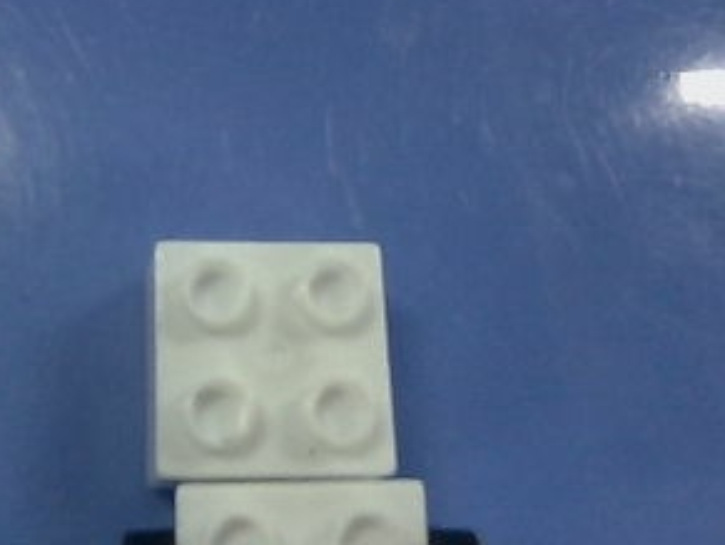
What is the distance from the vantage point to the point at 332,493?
0.149 m

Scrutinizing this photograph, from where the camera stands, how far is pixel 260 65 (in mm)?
188

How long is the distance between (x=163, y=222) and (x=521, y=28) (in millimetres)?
72

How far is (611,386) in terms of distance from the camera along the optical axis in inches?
7.39

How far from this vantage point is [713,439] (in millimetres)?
189

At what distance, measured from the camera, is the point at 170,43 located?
185 mm

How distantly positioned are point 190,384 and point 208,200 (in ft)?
0.127

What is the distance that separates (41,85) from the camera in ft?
0.585

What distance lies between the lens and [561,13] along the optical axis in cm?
20.3

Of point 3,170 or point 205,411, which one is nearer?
point 205,411

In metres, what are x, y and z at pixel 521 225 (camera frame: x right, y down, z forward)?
(0.026, -0.008, 0.191)

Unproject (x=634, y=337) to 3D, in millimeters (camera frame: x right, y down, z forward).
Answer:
(43, 10, 191)

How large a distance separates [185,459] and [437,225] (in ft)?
0.199

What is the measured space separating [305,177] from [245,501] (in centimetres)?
5.8

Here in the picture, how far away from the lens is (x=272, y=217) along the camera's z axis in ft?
0.596

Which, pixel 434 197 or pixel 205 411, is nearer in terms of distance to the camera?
pixel 205 411

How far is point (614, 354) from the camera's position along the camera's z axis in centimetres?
18.9

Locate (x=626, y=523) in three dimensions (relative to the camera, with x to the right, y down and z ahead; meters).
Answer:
(0.039, 0.037, 0.183)

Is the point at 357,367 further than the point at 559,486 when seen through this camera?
No

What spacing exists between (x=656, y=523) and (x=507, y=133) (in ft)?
0.213

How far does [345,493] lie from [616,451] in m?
0.054
